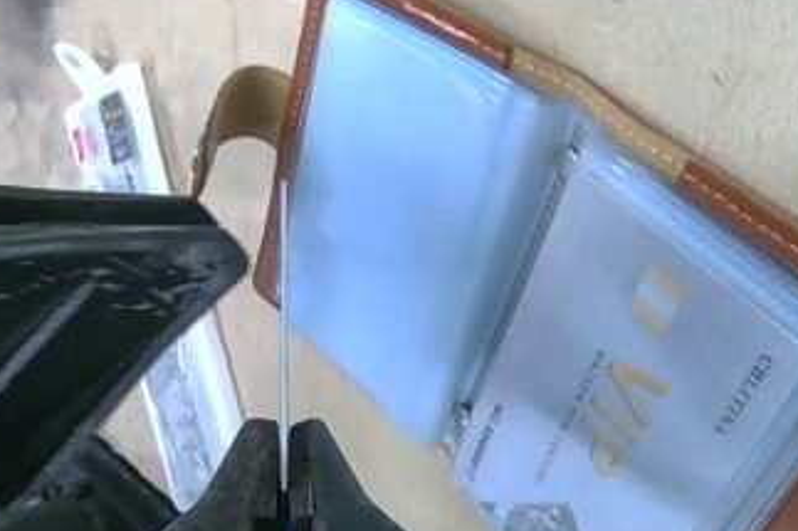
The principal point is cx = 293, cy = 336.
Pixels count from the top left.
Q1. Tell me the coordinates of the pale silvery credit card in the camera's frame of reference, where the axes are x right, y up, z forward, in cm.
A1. (6.3, -0.9, 17.7)

